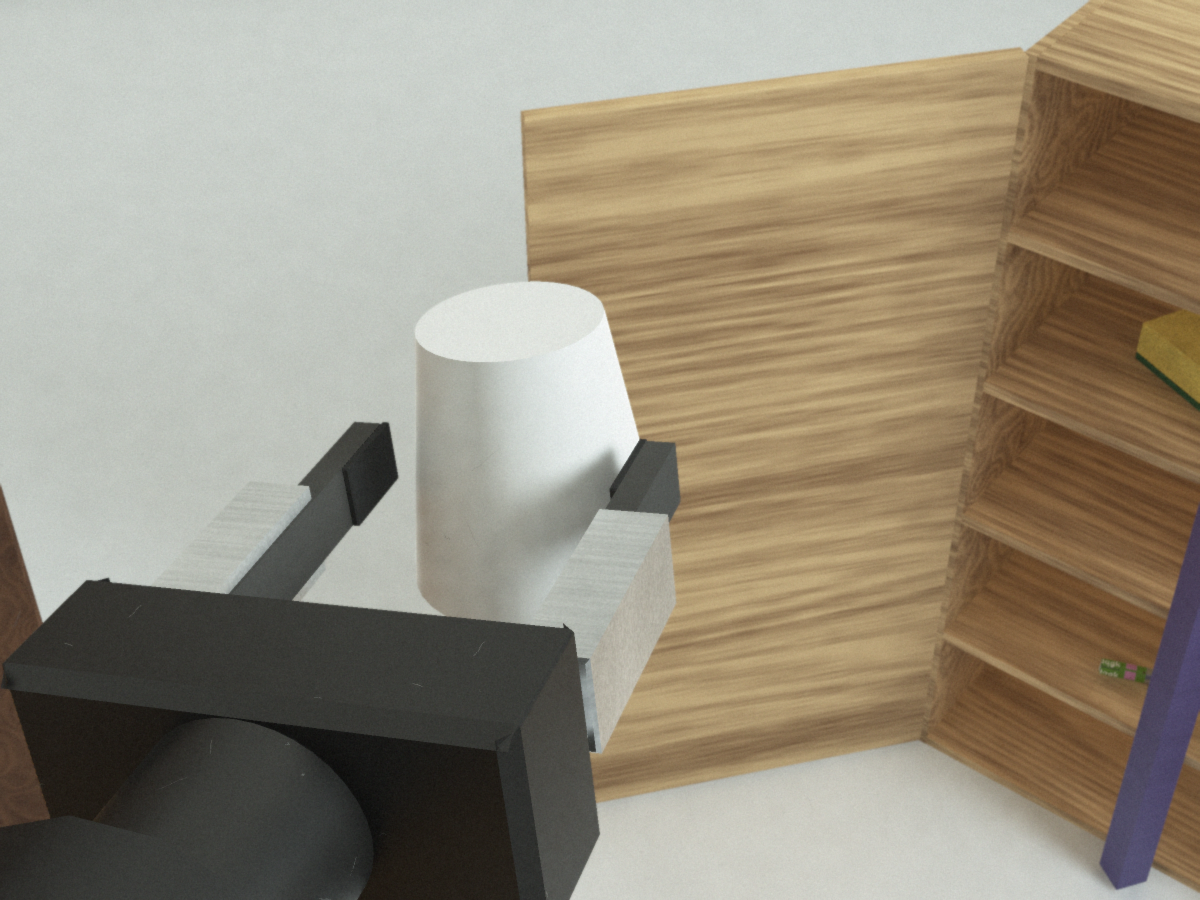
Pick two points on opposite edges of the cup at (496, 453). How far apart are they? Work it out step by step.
Real size ≈ 6.2 cm
Endpoints: (415, 453), (630, 453)
Size in the image = 630 − 415 = 215 px
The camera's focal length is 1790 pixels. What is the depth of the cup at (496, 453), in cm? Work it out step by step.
Distance from the camera = focal length × real size / size in the image = 1790 × 6.2 / 215 = 51.6 cm
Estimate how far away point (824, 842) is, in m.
1.668
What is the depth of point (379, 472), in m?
0.526
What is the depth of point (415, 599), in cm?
191.7
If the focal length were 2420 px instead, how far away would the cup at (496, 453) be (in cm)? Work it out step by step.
Distance from the camera = focal length × real size / size in the image = 2420 × 6.2 / 215 = 69.8 cm
